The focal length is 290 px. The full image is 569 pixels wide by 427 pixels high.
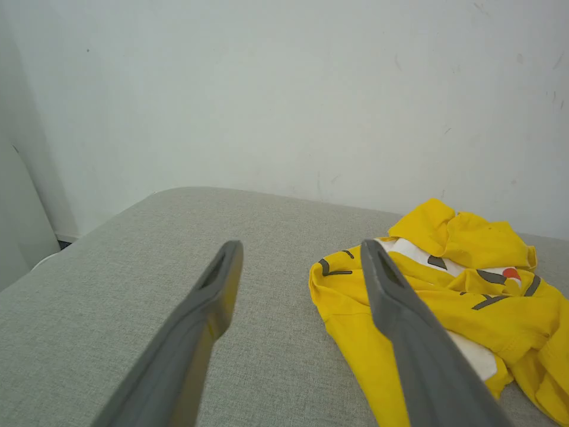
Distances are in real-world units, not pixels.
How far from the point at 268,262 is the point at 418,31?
45.4 centimetres

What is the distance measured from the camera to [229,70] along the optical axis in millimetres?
580

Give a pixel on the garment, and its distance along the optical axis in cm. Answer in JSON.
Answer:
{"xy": [504, 320], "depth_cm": 20.3}

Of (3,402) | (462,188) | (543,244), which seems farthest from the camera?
(462,188)

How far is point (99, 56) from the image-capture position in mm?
640

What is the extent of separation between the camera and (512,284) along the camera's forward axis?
0.242 m

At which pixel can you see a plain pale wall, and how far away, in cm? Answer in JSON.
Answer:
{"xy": [315, 89], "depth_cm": 55.2}

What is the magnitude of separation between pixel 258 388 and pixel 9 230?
2.875 feet

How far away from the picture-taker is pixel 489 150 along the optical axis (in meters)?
0.512

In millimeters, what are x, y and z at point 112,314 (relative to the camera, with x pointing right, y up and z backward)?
(-151, -90, -273)

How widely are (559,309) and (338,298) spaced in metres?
0.173

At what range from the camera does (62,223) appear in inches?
36.98

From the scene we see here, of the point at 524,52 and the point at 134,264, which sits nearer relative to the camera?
the point at 134,264

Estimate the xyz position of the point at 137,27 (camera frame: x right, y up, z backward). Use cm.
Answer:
(-29.3, 37.2, -58.9)

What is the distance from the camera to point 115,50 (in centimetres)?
62.5

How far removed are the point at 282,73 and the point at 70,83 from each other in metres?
0.506

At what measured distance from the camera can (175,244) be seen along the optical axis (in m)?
0.368

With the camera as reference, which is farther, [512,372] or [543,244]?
[543,244]

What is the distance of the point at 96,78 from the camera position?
66.8cm
